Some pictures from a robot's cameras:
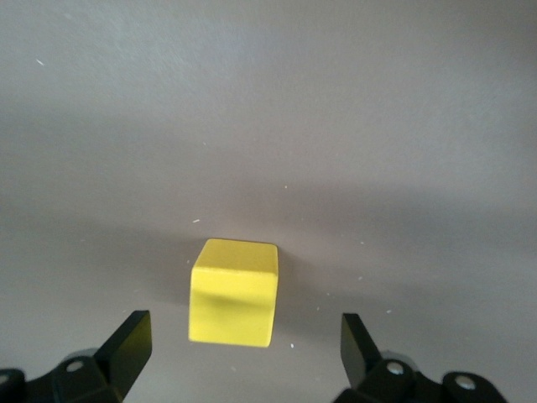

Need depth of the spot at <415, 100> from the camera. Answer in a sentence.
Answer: I'd estimate 20.7 cm.
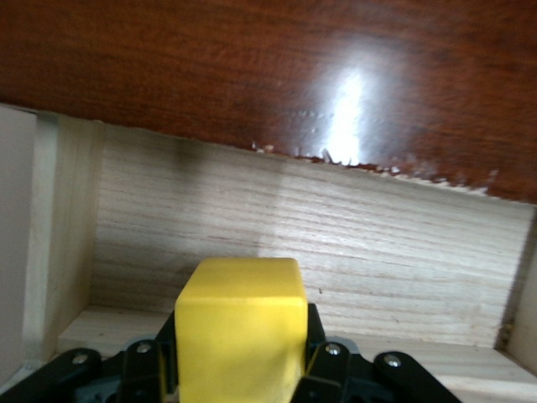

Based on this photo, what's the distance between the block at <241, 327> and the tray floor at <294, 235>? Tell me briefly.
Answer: Just about 9.9 cm.
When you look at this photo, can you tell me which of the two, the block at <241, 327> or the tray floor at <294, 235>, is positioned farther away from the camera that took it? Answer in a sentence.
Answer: My answer is the tray floor.
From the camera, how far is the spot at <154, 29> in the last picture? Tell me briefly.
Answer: About 11.2 cm.
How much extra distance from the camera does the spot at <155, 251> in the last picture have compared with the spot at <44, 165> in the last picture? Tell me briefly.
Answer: Something like 5.6 cm.
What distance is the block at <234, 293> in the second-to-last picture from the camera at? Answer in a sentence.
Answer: The camera is 18.7 cm from the block at <234, 293> in the second-to-last picture.
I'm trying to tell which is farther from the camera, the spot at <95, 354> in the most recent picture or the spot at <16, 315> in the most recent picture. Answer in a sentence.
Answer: My answer is the spot at <16, 315> in the most recent picture.
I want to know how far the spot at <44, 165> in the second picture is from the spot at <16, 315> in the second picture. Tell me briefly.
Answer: Roughly 9.7 cm in a straight line.
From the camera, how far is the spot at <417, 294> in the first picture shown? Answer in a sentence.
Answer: The camera is 23.8 cm from the spot at <417, 294> in the first picture shown.
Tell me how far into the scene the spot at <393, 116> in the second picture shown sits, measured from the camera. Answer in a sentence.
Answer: It's about 12.5 cm away.
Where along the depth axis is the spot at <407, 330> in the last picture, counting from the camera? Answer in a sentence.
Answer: That's 23.3 cm.
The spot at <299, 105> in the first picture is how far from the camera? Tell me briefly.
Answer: Estimated at 20.9 cm.
